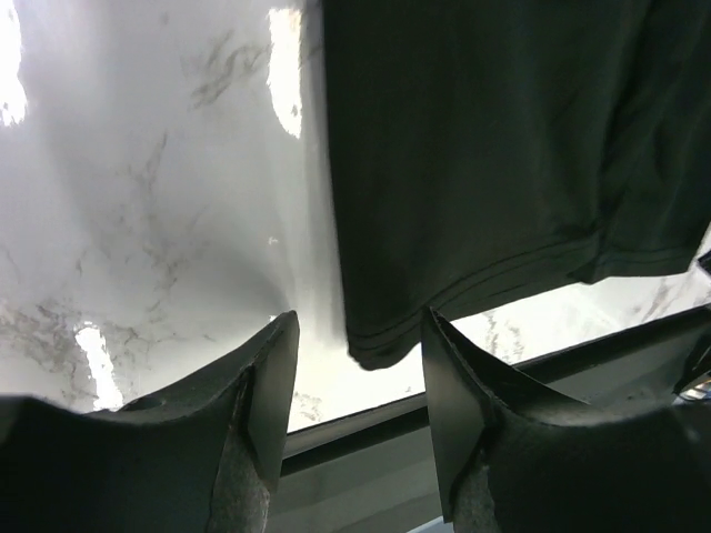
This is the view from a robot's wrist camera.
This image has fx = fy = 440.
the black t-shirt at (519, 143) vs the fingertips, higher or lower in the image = Higher.
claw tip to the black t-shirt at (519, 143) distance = 8.2 cm.
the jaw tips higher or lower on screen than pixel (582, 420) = Higher.
